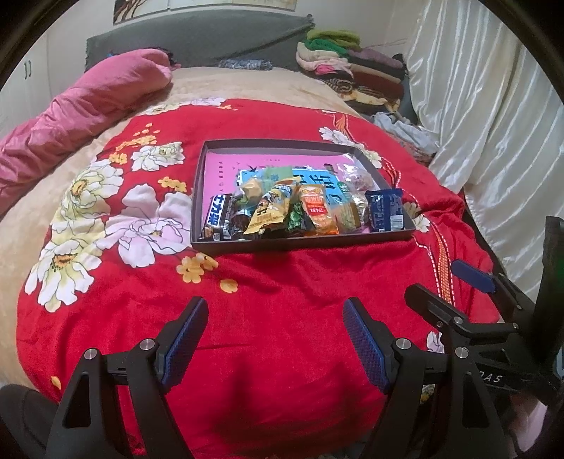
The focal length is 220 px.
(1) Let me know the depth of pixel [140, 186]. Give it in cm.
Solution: Approximately 25.4 cm
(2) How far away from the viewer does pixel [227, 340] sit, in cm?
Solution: Approximately 17.9 cm
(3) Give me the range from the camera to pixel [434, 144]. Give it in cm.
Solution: Approximately 112.7 cm
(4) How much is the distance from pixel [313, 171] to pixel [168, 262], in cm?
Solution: Approximately 27.6 cm
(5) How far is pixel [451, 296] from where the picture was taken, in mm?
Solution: Approximately 241 mm
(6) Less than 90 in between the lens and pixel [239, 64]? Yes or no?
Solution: Yes
